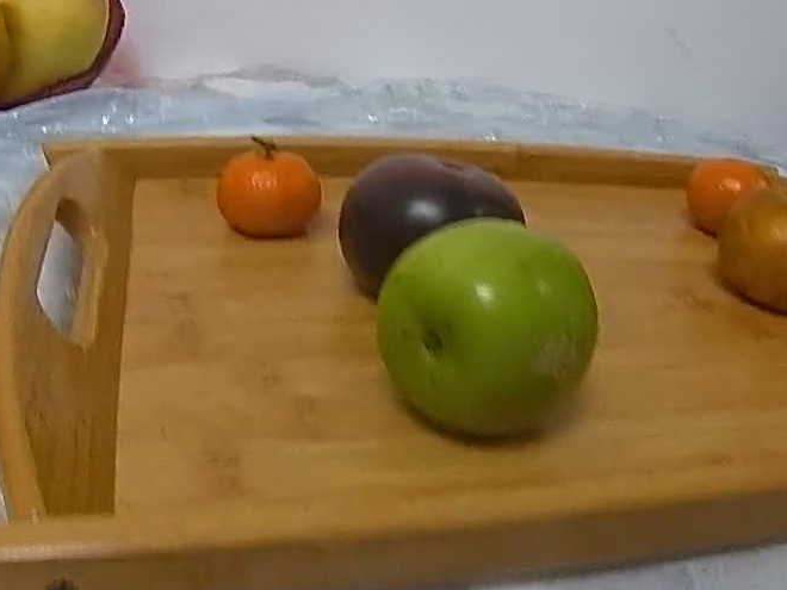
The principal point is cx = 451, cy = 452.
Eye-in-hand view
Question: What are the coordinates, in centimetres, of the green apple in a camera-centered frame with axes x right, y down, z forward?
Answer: 1.2, -1.9, 22.3

